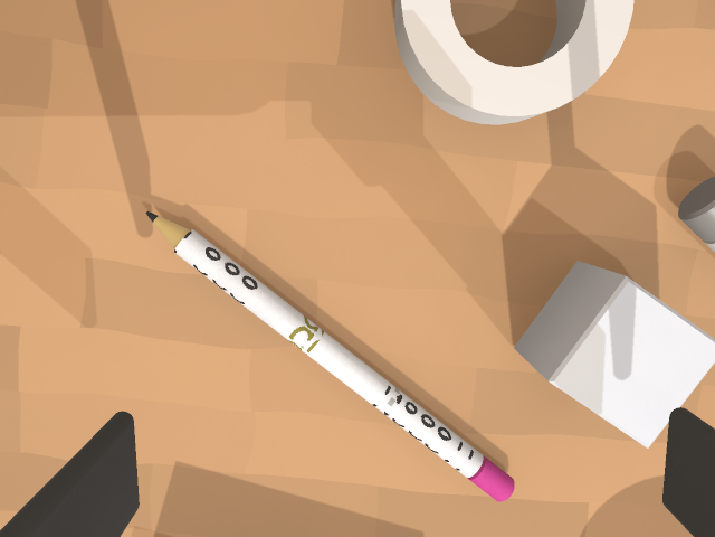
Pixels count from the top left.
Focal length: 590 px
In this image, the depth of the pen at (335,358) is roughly 16 cm.
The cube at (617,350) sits 14 cm from the camera.
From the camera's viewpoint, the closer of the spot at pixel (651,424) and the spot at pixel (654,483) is the spot at pixel (651,424).
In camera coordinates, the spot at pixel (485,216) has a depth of 16 cm.
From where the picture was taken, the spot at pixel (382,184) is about 16 cm away.
